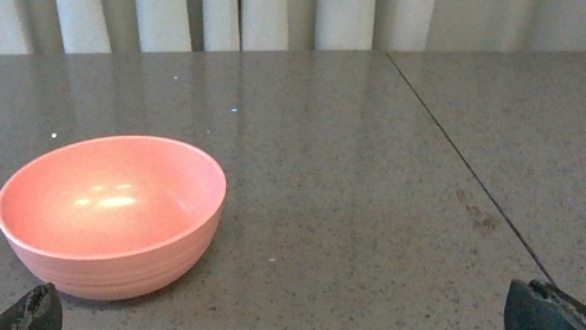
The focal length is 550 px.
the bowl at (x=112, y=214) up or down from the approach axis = down
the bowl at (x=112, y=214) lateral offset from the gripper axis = left by 9cm
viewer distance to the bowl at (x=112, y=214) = 39cm
